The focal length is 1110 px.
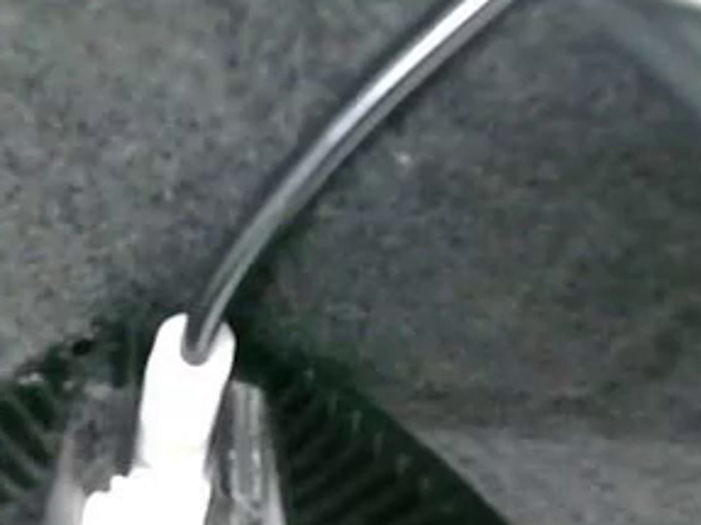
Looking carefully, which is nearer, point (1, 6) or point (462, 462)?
point (1, 6)

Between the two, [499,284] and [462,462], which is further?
[462,462]

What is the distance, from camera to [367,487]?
4.08 inches

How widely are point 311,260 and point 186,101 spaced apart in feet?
0.07

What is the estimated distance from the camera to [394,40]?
83 mm

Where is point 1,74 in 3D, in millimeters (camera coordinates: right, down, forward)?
(-29, -16, 89)

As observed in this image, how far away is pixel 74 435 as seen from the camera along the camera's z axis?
109 millimetres

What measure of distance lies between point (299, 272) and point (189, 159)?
1.8 centimetres

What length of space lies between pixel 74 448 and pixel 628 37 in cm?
6.5

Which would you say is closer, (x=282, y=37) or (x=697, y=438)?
(x=282, y=37)

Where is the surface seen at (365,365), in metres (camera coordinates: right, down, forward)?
(0.001, 0.010, 0.114)

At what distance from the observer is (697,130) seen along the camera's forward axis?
0.284 feet

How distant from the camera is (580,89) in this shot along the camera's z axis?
85 mm

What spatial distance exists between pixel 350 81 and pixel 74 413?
4.5 centimetres

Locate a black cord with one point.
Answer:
[372,106]

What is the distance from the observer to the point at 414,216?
9.7 cm

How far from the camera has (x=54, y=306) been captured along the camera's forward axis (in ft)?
0.37

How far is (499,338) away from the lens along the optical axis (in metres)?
0.11
